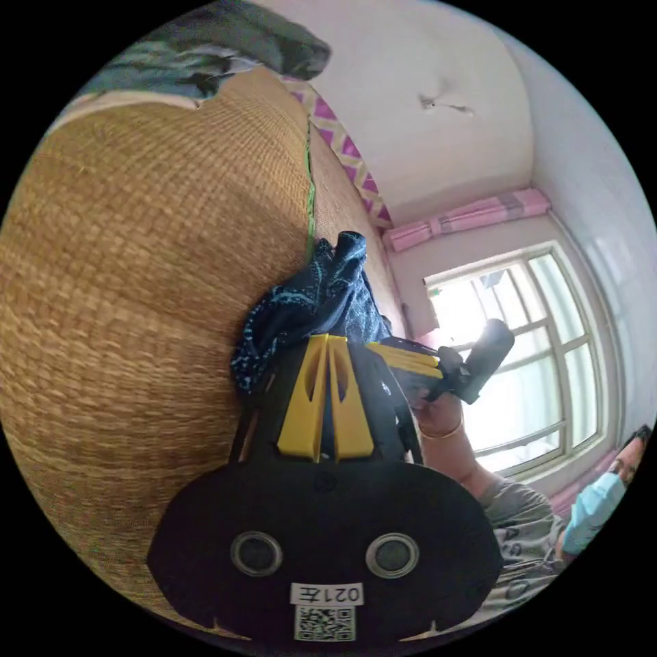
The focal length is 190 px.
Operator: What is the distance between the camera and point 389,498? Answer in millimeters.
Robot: 41 millimeters.
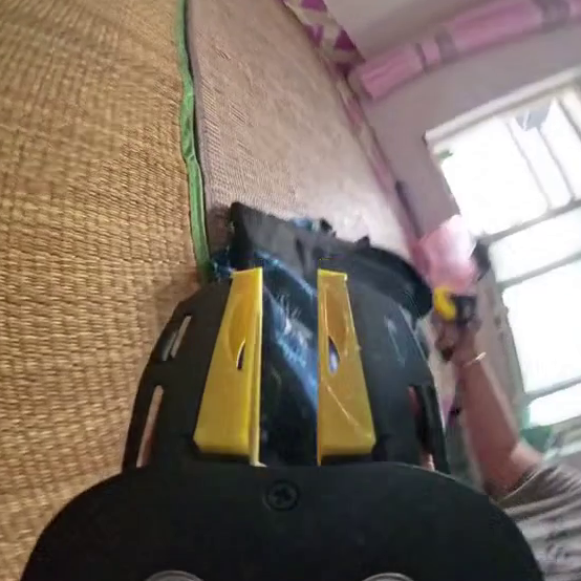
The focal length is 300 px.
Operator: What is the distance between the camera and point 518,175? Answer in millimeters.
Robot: 1628 millimeters.
